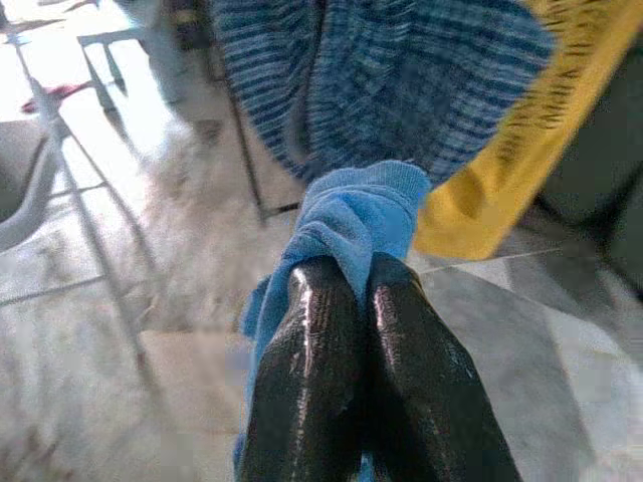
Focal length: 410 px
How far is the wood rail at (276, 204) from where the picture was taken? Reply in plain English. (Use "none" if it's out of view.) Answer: none
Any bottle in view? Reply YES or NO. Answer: NO
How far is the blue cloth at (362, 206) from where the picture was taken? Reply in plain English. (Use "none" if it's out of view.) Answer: That's 10.0 centimetres.
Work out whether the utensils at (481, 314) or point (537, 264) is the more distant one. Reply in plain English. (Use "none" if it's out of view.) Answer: none
